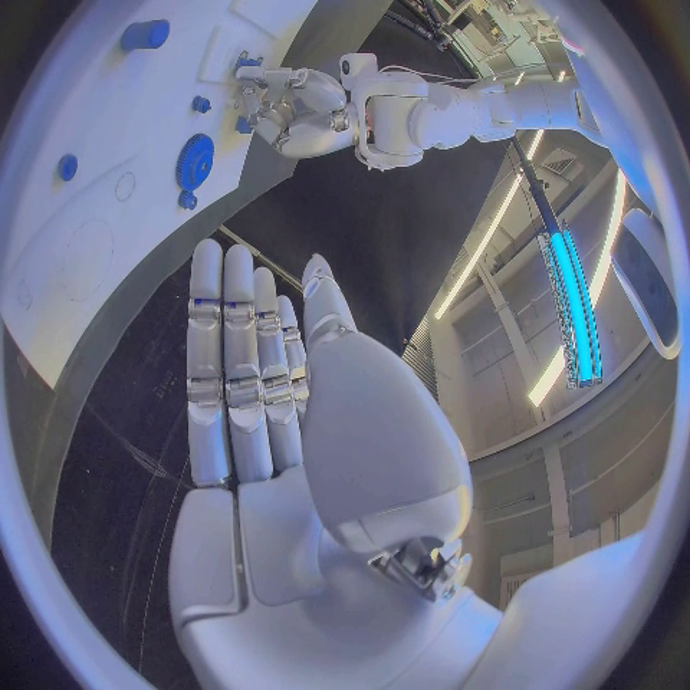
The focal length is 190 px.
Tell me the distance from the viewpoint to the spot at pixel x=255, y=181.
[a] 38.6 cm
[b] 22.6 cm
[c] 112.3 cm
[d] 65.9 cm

a

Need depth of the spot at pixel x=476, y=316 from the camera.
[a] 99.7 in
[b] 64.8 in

a

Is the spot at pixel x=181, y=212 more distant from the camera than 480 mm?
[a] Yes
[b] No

b

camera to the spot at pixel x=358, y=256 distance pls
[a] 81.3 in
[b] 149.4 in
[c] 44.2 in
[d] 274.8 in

c

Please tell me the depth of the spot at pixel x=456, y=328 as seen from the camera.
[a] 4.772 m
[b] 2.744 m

b

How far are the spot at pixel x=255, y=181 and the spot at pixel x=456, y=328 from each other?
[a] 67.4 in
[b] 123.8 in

b

